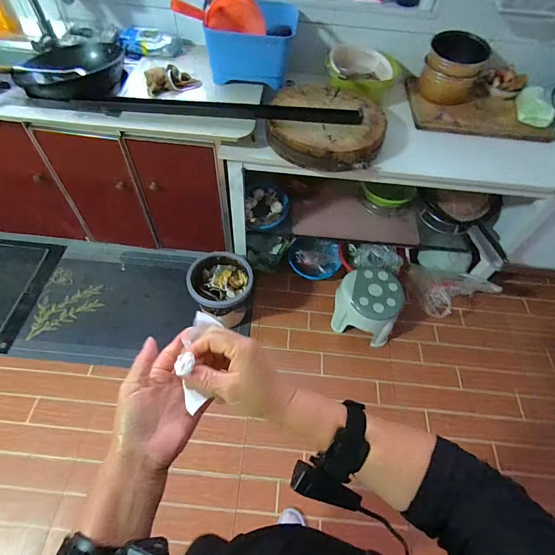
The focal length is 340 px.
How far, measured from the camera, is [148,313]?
165.5 cm

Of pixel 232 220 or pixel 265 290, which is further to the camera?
pixel 265 290

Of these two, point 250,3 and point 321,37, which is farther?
point 321,37

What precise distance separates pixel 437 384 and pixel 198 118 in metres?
1.44

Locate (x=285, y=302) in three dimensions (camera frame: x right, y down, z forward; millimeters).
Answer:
(40, 117, 1619)

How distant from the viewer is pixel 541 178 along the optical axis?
3.793 feet

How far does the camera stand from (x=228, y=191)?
1.27 m

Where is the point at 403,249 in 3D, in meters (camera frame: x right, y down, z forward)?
(0.632, -0.142, 1.708)

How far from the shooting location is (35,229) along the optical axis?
65.67 inches

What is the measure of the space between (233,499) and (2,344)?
1.16 meters

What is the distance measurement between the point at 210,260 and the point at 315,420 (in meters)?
1.18

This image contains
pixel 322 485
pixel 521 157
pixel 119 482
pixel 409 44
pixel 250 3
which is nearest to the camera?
pixel 119 482

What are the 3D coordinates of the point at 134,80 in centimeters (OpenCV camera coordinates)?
(-52.4, -72.2, 124.5)

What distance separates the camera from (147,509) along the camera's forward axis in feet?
1.01

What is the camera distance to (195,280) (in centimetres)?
140.4

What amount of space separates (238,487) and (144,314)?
2.883ft

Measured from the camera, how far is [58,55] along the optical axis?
50.31 inches

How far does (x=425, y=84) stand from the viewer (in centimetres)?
132.6

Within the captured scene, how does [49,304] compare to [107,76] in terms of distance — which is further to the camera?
[49,304]

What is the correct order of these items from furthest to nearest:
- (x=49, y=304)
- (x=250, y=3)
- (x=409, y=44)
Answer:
(x=49, y=304)
(x=409, y=44)
(x=250, y=3)

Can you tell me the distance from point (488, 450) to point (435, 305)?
0.58m

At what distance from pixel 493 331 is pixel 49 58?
88.99 inches

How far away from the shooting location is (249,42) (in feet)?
3.74
